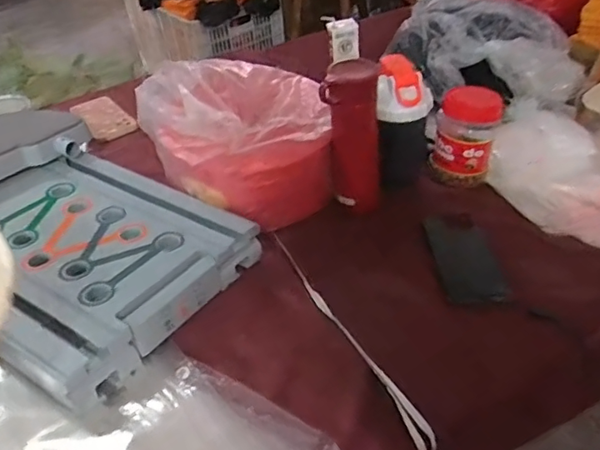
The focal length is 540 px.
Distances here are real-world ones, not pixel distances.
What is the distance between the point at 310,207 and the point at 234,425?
0.437 m

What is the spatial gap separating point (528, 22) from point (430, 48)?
247 mm

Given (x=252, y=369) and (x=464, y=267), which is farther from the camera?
(x=464, y=267)

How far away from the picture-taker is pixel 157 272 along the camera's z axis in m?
0.668

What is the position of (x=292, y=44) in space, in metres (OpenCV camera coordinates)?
(-0.018, -0.482, 1.446)

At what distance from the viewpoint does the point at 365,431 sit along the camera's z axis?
1.803 ft

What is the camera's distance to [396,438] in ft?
1.779

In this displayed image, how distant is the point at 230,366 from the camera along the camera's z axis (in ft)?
2.184

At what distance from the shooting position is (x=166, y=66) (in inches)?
32.98

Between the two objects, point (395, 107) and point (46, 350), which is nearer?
point (46, 350)

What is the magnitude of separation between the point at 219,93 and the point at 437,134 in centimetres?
34.9

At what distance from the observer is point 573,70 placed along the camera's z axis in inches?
38.11

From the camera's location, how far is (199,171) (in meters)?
0.759

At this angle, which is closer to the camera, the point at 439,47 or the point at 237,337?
the point at 237,337

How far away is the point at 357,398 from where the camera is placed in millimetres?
569

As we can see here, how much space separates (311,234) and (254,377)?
28.0cm

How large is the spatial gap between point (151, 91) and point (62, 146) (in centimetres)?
17.4

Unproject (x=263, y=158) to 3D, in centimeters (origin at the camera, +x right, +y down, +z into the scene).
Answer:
(-5.5, -10.2, 83.6)

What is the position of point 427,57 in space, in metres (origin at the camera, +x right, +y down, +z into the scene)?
(0.263, -0.346, 1.103)

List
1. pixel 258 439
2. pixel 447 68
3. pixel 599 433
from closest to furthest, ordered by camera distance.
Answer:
1. pixel 258 439
2. pixel 447 68
3. pixel 599 433

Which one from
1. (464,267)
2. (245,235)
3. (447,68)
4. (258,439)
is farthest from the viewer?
(447,68)

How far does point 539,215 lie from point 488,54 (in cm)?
41.2

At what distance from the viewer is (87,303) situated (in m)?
0.629
